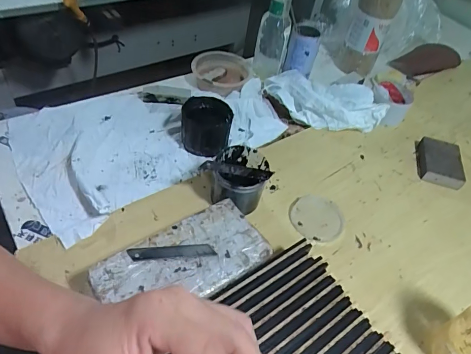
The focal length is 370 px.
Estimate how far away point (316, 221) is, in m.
0.571
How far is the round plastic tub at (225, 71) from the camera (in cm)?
81.6
